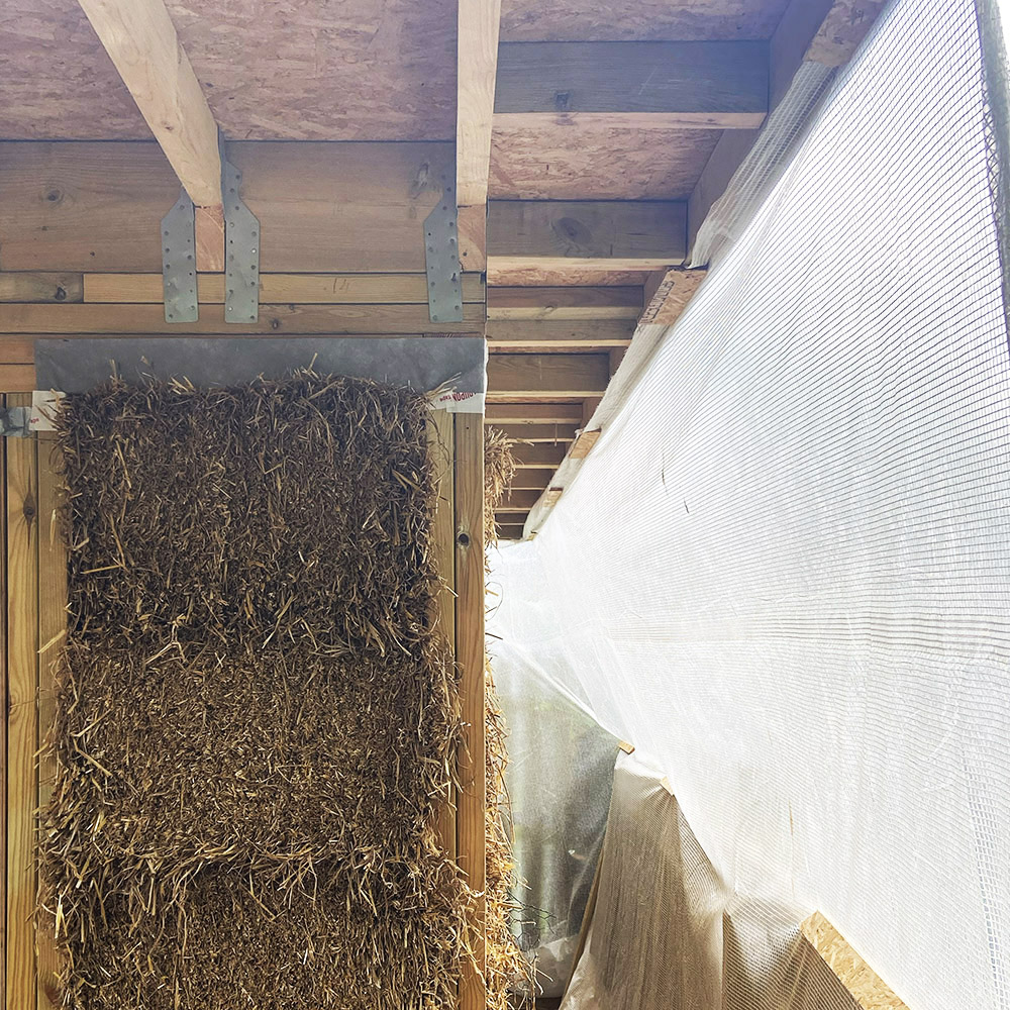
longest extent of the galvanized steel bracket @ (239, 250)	27 centimetres
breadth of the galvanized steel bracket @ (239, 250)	5 centimetres
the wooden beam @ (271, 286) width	5 centimetres
